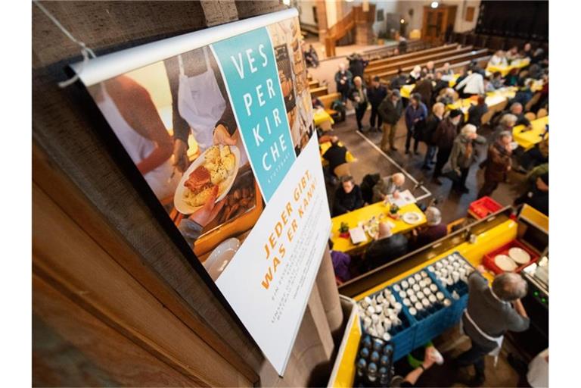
[INFO] depth reading for the hanging banner: 1.5 m
[INFO] farther from lens, the spot at pixel (138, 225) or the spot at pixel (87, 82): the spot at pixel (138, 225)
[INFO] the spot at pixel (51, 149) distance to camera: 1.1 m
[INFO] distance camera to the spot at pixel (218, 61): 1.4 m
[INFO] the hanging banner seen at (228, 161) to the spot at pixel (218, 61) dist: 0.4 m
